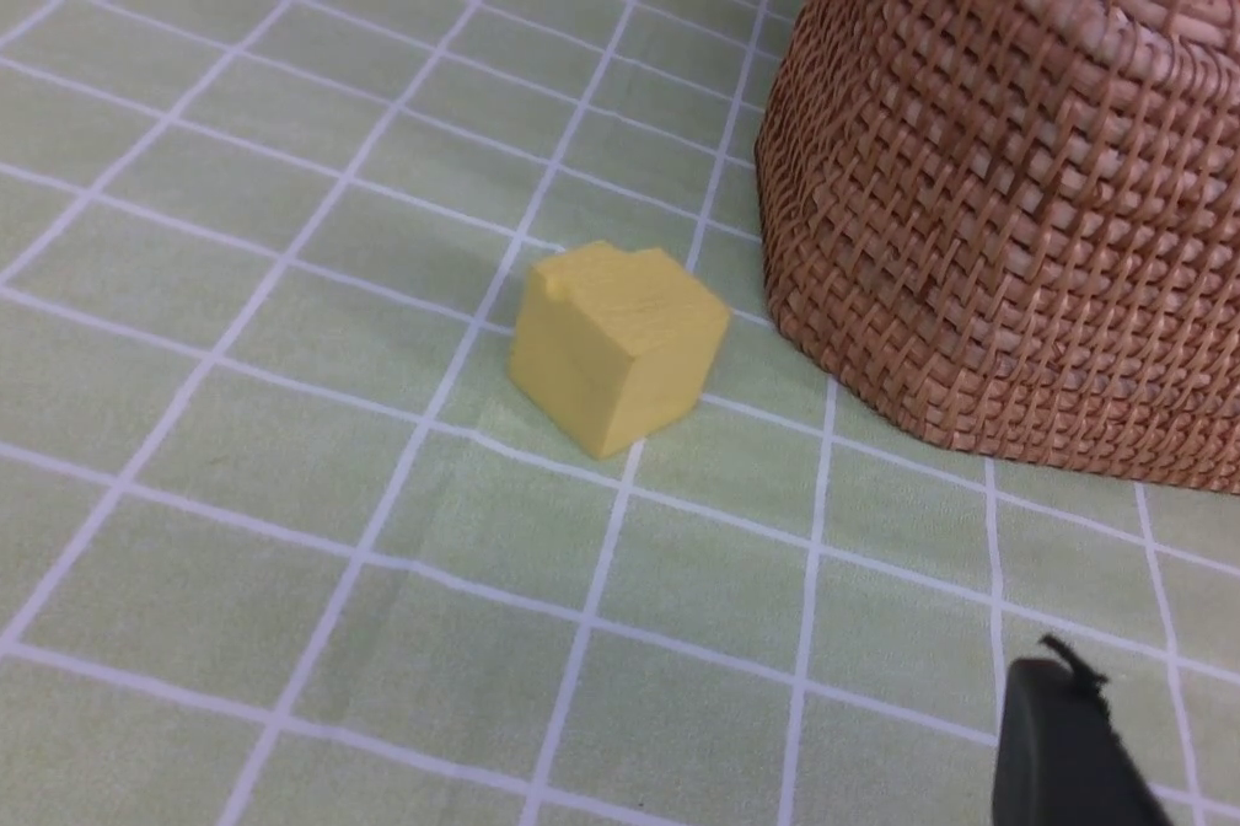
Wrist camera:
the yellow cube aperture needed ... 5 centimeters
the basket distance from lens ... 26 centimeters
